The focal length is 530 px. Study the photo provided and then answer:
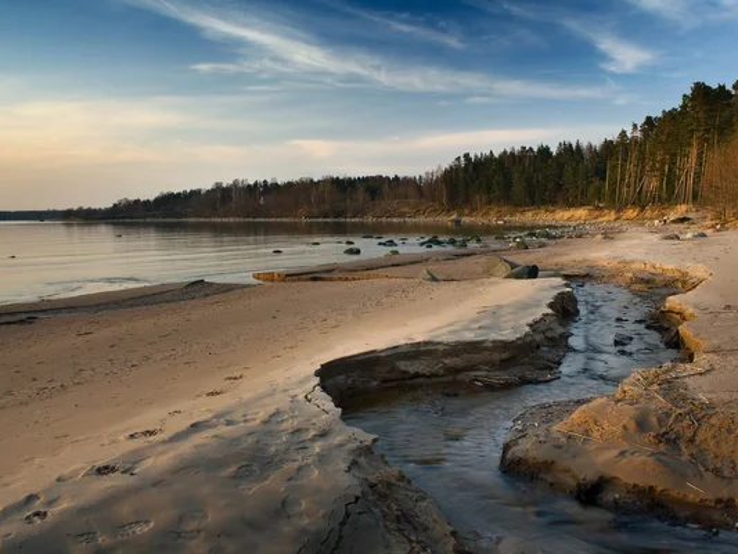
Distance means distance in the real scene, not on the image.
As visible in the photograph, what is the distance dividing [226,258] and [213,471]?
34.5m

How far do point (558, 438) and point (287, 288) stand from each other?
15.8 m

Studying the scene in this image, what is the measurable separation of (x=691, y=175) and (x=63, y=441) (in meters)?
61.1

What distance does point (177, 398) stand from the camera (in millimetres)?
6764

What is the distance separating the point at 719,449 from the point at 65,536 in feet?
17.2

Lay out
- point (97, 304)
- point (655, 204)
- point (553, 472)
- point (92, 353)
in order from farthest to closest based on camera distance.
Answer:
point (655, 204) → point (97, 304) → point (92, 353) → point (553, 472)

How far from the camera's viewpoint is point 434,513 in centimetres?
436

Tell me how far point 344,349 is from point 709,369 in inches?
206

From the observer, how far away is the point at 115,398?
7116mm

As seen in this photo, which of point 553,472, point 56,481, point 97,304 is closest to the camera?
point 56,481

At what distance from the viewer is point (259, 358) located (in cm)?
895

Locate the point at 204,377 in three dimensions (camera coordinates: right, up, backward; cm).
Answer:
(-241, -147, -789)

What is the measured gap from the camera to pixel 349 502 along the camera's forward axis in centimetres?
398

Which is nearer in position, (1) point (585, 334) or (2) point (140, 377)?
(2) point (140, 377)

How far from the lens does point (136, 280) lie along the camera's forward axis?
26431 millimetres

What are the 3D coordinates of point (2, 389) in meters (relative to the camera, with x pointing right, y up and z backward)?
(-5.58, -1.72, -8.28)

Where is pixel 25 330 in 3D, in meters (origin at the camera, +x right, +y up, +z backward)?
(-9.12, -1.42, -14.45)

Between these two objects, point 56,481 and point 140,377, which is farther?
point 140,377

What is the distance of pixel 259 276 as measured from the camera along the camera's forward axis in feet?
85.5

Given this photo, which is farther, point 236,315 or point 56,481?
point 236,315

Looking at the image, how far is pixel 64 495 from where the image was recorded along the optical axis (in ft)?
12.6

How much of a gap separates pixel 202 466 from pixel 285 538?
116 cm

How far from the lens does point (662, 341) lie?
1058 cm
